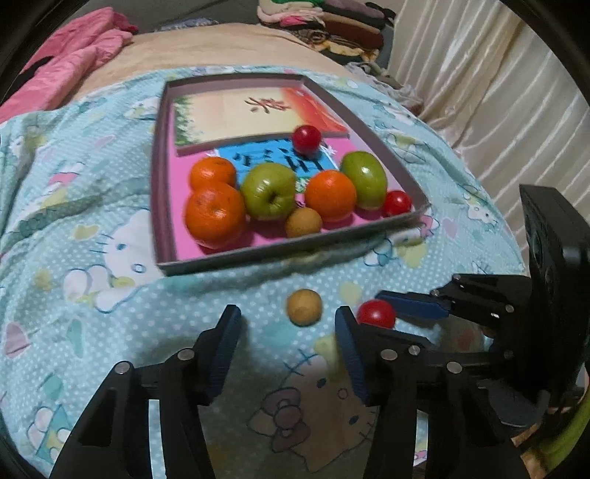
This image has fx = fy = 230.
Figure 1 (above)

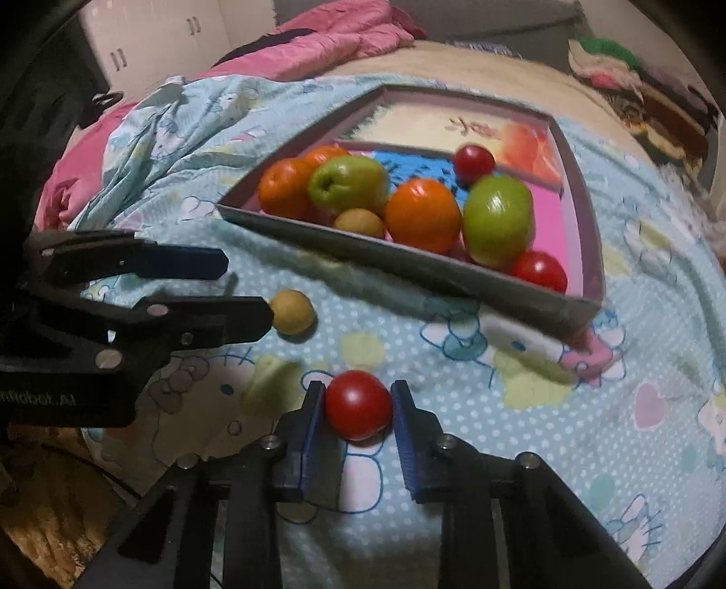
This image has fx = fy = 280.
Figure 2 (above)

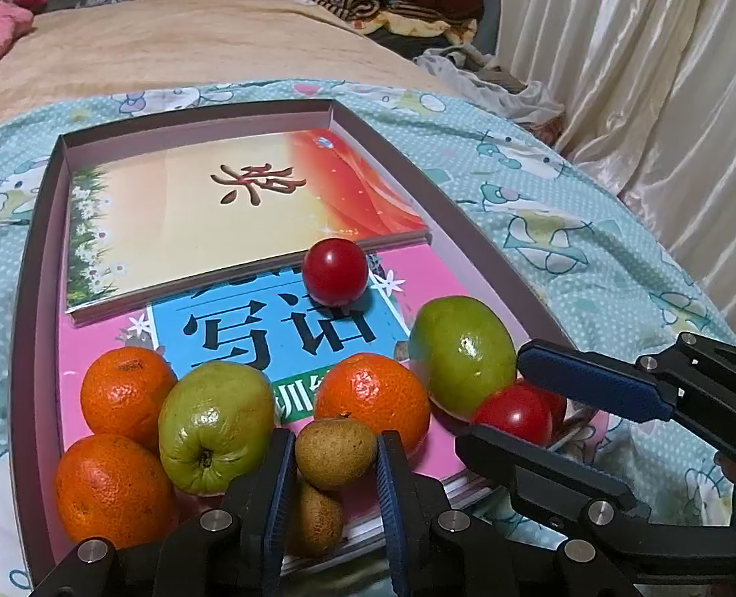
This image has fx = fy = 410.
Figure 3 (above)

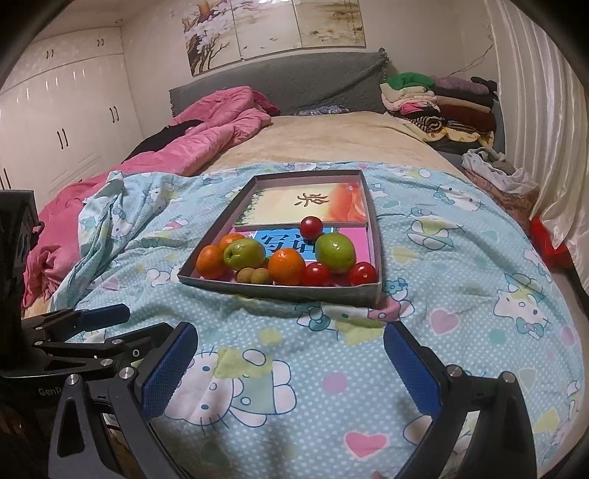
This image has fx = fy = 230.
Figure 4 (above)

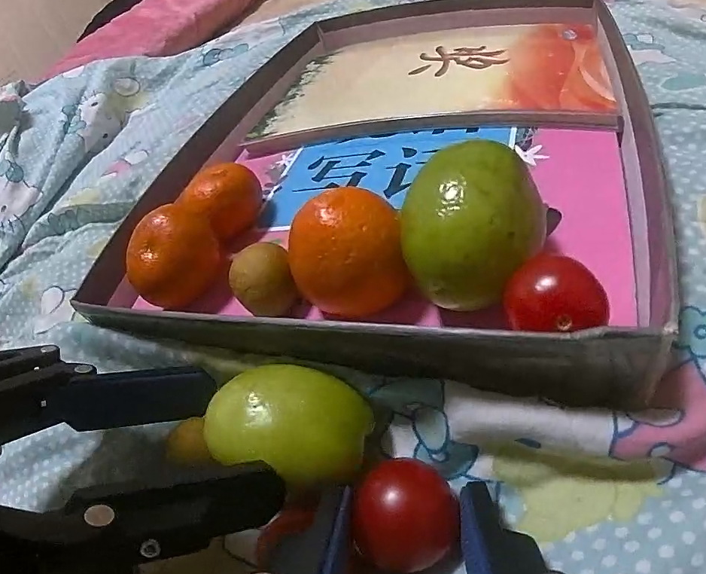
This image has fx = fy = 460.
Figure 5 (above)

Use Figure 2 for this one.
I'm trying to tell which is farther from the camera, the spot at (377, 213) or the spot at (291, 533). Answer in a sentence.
Between the spot at (377, 213) and the spot at (291, 533), the one lying at greater depth is the spot at (377, 213).
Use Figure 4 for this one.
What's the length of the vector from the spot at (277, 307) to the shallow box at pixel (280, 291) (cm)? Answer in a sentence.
As the crow flies, the spot at (277, 307) to the shallow box at pixel (280, 291) is 1.8 cm.
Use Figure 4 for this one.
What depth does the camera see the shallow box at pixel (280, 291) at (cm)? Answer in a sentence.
The shallow box at pixel (280, 291) appears at a camera distance of 21.4 cm.
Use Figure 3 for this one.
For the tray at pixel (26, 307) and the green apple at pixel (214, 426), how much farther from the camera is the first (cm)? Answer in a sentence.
Measured from the camera, the tray at pixel (26, 307) sits behind the green apple at pixel (214, 426) by 2.7 cm.
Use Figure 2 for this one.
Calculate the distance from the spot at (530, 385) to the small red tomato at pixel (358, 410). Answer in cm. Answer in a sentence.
As the crow flies, the spot at (530, 385) to the small red tomato at pixel (358, 410) is 8.3 cm.
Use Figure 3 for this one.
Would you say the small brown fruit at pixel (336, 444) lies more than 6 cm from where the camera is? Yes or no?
yes
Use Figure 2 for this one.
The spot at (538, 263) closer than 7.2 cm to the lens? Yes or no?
no
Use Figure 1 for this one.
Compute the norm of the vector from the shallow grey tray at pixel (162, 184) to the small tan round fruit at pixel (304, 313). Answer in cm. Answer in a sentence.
The distance from the shallow grey tray at pixel (162, 184) to the small tan round fruit at pixel (304, 313) is 14.8 cm.
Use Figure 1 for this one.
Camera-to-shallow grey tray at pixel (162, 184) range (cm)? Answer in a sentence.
The camera's distance to the shallow grey tray at pixel (162, 184) comes out to 15.9 cm.
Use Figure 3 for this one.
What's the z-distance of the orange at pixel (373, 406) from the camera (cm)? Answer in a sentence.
Along the camera's viewing axis, the orange at pixel (373, 406) is 12.9 cm out.
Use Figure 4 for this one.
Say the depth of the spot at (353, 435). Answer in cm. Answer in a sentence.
From the look of it, the spot at (353, 435) is 12.7 cm from the camera.
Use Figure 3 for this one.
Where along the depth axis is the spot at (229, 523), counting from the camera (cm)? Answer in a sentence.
The distance between the lens and the spot at (229, 523) is 7.1 cm.
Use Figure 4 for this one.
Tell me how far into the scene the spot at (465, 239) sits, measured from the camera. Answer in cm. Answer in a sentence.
Along the camera's viewing axis, the spot at (465, 239) is 24.4 cm out.
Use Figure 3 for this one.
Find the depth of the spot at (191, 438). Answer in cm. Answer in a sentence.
The range from the camera to the spot at (191, 438) is 10.3 cm.
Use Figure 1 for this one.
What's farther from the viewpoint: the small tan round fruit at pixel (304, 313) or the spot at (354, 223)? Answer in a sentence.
Of the small tan round fruit at pixel (304, 313) and the spot at (354, 223), the one sitting further away is the spot at (354, 223).
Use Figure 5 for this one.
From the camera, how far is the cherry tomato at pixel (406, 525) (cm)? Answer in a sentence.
The distance between the lens and the cherry tomato at pixel (406, 525) is 9.7 cm.
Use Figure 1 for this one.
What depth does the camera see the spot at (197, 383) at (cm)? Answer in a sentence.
The estimated depth of the spot at (197, 383) from the camera is 6.4 cm.
